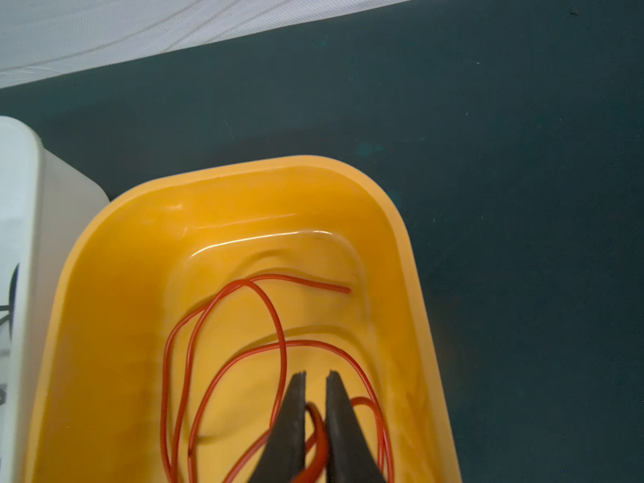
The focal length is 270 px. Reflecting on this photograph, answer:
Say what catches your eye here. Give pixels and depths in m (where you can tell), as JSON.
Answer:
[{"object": "yellow bin", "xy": [409, 259], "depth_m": 0.111}, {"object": "held red cable", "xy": [318, 422]}]

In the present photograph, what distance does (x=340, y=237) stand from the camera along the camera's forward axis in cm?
17.6

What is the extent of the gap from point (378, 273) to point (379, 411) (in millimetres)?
71

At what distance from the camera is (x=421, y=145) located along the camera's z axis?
0.196 metres

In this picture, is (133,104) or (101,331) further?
(133,104)

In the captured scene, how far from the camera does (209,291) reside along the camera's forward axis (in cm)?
17.8

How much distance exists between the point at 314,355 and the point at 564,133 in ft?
0.717

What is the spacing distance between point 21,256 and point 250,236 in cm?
11.1

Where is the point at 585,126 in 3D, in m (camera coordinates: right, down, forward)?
(0.180, -0.074, 0.187)

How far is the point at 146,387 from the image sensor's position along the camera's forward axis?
15.8 centimetres

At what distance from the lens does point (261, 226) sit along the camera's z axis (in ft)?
0.583

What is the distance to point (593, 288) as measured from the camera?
0.528 ft

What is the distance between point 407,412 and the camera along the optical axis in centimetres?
13.1

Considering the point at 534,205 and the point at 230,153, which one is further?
the point at 230,153

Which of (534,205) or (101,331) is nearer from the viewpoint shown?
(101,331)

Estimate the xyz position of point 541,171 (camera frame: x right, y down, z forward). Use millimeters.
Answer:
(146, -44, 182)

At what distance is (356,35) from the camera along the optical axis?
0.756 feet

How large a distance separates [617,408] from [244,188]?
0.222 metres
